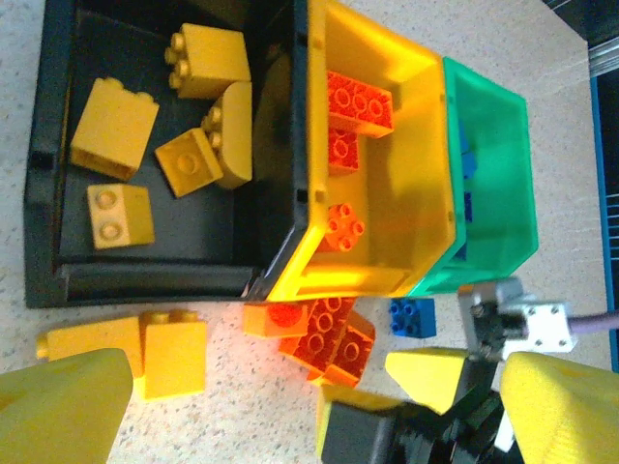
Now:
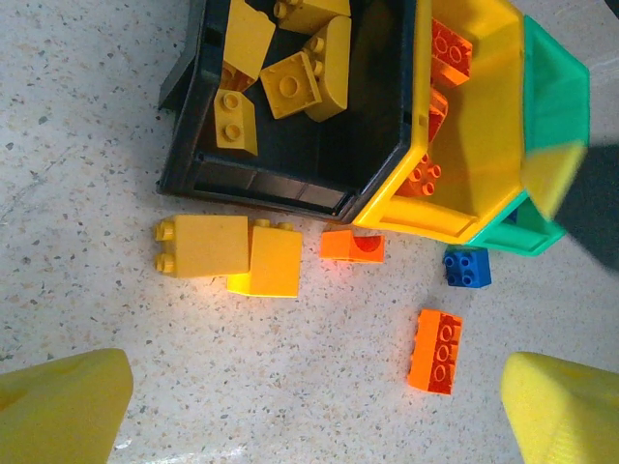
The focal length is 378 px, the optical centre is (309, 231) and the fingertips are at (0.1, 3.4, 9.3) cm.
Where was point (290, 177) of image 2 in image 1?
[184, 268]
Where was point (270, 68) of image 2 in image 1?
[167, 145]
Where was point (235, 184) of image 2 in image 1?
[118, 286]
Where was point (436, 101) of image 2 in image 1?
[355, 157]
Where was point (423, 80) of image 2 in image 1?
[318, 153]
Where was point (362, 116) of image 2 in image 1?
[266, 188]
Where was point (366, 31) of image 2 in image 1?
[267, 95]
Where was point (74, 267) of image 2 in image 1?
out of view
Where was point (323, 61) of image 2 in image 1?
[221, 133]
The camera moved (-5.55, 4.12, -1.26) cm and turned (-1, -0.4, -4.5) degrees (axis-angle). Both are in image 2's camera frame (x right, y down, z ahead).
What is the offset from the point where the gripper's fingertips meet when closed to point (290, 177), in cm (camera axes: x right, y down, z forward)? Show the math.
In image 1: (184, 268)
Lens distortion: small
Corrected for the turn = (184, 268) rotated by (1, 0.4, 4.5) degrees = (185, 252)
Disparity in x = 185 - 290 = -105 px
Pixels from centre = 185 - 309 = -124 px
Depth = (focal length * move right - pixels from centre * move ahead) / disparity = (378 * (-5.55) - (-124) * (-1.26)) / (-105) = (-2097.9 - 156.24) / (-105) = -2254.14 / (-105) = 21.5 cm
Right of the camera = (x - centre x) * depth / focal length = (290 - 309) * 21.5 / 378 = -1.1 cm
Down from the camera = (y - centre y) * depth / focal length = (177 - 231) * 21.5 / 378 = -3.1 cm
Offset = (right, down, depth) - fingertips = (-1.1, -3.1, 21.5) - (0.1, 3.4, 9.3) = (-1.2, -6.5, 12.2) cm
Is that point where the fingertips would close? no
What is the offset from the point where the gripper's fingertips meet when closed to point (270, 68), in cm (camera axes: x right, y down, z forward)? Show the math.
In image 1: (167, 145)
Lens distortion: small
Corrected for the turn = (167, 145) rotated by (1, 0.4, 4.5) degrees = (177, 127)
Disparity in x = 177 - 270 = -93 px
Pixels from centre = 177 - 309 = -132 px
Depth = (focal length * move right - pixels from centre * move ahead) / disparity = (378 * (-5.55) - (-132) * (-1.26)) / (-93) = (-2097.9 - 166.32) / (-93) = -2264.22 / (-93) = 24.3 cm
Right of the camera = (x - centre x) * depth / focal length = (270 - 309) * 24.3 / 378 = -2.5 cm
Down from the camera = (y - centre y) * depth / focal length = (68 - 231) * 24.3 / 378 = -10.5 cm
Offset = (right, down, depth) - fingertips = (-2.5, -10.5, 24.3) - (0.1, 3.4, 9.3) = (-2.6, -13.9, 15.0) cm
Is that point where the fingertips would close? no
